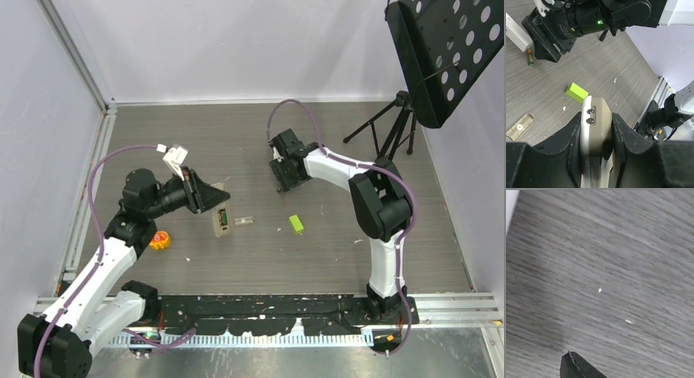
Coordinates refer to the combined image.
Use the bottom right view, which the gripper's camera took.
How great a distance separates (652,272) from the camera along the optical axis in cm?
16.1

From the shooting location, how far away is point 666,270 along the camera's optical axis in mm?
163

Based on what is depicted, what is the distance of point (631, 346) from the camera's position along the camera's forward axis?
6.74 inches

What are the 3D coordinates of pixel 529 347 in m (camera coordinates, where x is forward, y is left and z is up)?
(0.152, 0.030, -0.028)

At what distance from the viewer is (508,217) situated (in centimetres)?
10.2

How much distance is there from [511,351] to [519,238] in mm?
50

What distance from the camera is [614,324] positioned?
164 millimetres

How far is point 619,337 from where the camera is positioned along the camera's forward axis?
16.7 centimetres

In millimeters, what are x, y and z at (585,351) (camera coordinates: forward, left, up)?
(164, 7, -31)

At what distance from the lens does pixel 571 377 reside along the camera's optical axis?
0.118 m

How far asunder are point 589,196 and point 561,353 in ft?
0.223

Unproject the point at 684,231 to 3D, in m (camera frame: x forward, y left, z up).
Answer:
(0.159, -0.032, 0.021)

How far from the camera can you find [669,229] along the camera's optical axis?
15.6 centimetres

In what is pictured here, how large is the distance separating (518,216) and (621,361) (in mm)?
84

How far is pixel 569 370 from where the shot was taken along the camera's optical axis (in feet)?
0.395

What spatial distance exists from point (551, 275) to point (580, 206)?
0.028 meters
